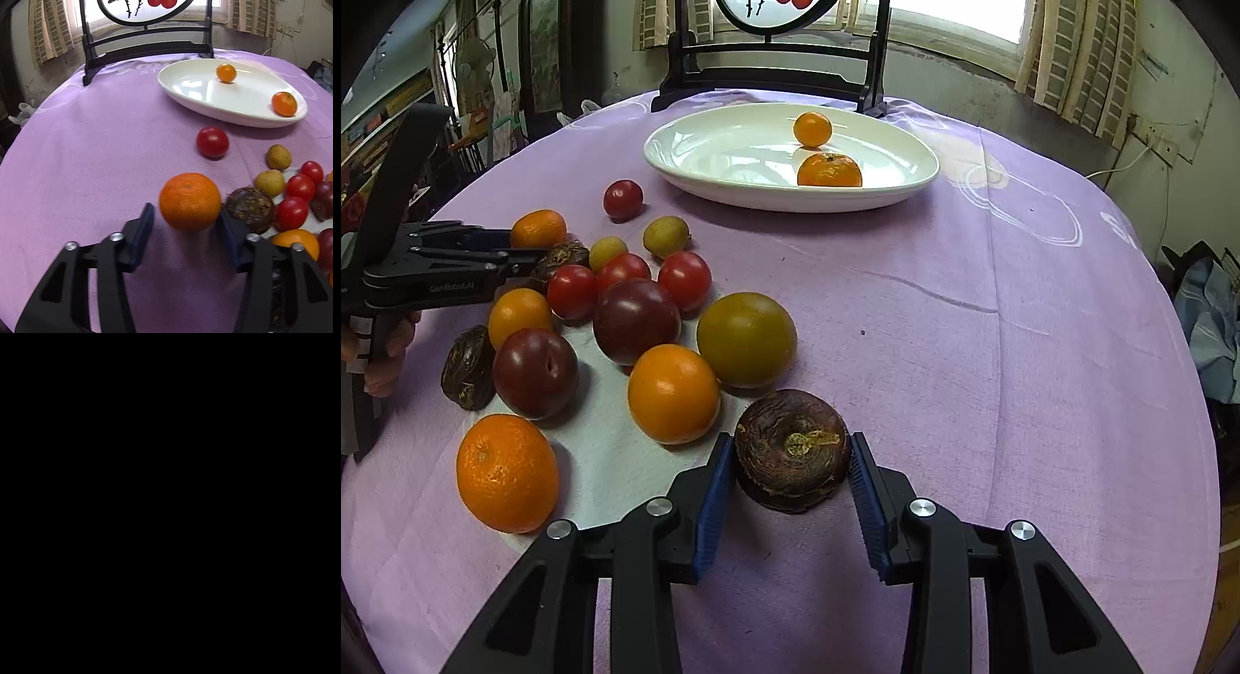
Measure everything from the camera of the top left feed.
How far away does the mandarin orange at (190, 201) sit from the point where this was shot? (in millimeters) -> 92
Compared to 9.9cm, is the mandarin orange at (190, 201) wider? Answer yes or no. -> No
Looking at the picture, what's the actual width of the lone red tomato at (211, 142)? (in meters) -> 0.032
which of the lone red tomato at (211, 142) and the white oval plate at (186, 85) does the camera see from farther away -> white oval plate
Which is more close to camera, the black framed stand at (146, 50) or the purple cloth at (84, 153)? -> purple cloth
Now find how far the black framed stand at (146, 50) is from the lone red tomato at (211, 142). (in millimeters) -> 387
